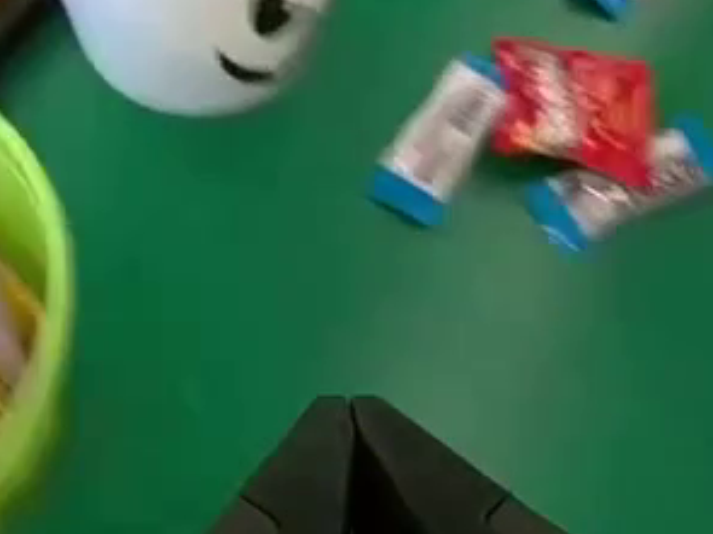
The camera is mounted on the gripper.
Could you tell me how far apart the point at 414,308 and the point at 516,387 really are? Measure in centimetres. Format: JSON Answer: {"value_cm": 5.1}
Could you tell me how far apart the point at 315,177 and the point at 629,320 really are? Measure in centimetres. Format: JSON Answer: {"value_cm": 14.6}
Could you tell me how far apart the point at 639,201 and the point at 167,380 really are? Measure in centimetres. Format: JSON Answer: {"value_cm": 21.7}
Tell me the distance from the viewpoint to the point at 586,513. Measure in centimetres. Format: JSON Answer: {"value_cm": 29.9}
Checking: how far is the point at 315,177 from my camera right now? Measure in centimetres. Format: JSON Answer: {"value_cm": 34.4}
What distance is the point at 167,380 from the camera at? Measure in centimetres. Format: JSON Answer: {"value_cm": 29.4}
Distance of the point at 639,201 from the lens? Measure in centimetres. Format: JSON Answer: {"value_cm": 35.6}
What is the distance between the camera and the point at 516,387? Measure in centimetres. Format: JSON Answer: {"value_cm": 31.7}
